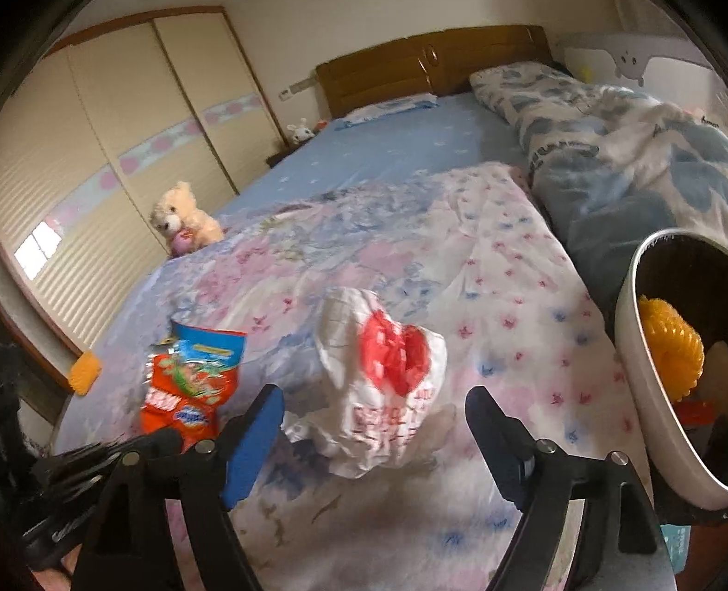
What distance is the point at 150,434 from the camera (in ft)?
0.370

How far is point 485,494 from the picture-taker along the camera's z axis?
3.45 inches

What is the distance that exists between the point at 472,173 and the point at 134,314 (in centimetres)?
63.7

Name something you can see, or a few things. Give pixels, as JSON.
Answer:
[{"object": "white bin", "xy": [653, 425]}, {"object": "wardrobe", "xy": [111, 157]}]

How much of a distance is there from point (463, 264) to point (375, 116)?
1703 millimetres

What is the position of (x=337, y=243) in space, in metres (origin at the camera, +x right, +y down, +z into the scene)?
(-0.027, -0.053, 0.288)

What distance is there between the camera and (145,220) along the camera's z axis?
1207mm

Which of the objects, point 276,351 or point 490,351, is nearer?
point 490,351

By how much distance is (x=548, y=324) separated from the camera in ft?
0.443

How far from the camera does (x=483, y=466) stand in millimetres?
97

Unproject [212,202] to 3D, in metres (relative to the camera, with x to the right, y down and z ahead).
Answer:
(-1.028, -0.644, 1.676)

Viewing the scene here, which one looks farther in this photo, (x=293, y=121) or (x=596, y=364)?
(x=293, y=121)

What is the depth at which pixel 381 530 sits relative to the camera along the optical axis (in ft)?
0.297

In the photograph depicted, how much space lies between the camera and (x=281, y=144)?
2.290m

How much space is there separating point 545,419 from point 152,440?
201mm

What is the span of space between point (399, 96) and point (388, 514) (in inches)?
89.46

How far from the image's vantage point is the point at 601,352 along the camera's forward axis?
0.108m

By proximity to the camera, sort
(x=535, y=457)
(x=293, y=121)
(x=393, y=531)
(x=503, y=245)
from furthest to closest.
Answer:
(x=293, y=121) > (x=503, y=245) > (x=393, y=531) > (x=535, y=457)
